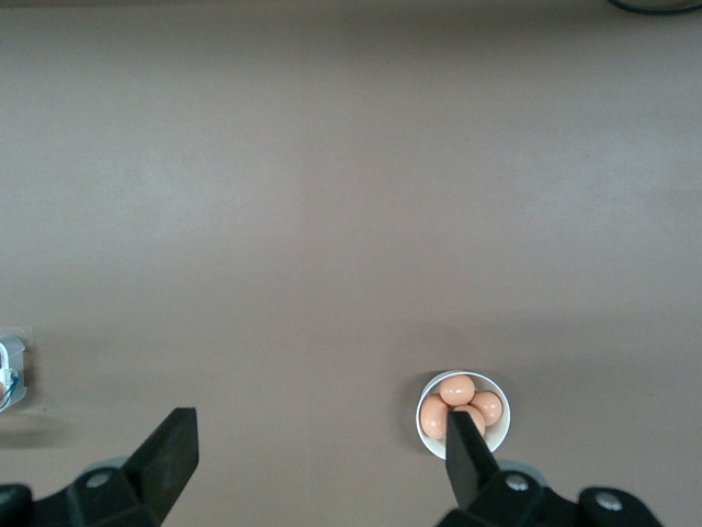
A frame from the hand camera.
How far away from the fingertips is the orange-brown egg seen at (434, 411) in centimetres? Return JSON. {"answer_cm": 40.2}
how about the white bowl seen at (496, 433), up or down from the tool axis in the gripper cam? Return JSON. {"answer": "down"}
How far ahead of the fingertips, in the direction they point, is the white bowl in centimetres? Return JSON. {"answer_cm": 34.3}
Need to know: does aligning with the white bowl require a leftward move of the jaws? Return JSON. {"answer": false}
